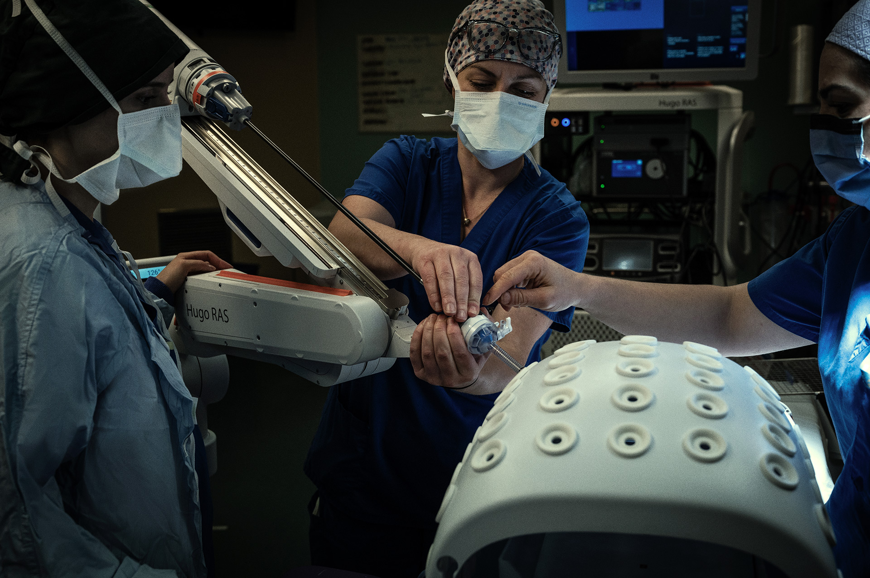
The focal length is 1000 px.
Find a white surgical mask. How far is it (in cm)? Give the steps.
Position in the image: (496, 123)
Edges: (454, 103), (537, 141)
Span in pixels = sqrt((537 - 454)**2 + (141 - 103)**2) = 91 px
Physical span ~ 14.8 cm
Depth = focal length * physical span / span in pixels = 1000 * 14.8 / 91 = 162.6 cm
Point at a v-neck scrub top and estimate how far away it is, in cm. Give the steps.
Position in the image: (406, 411)
Edges: (364, 519), (524, 164)
Span in pixels = sqrt((524 - 364)**2 + (519 - 164)**2) = 389 px
Physical span ~ 62.8 cm
Depth = focal length * physical span / span in pixels = 1000 * 62.8 / 389 = 161.4 cm
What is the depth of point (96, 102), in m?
1.232
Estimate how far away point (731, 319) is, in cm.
152.8
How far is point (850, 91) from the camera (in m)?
1.233
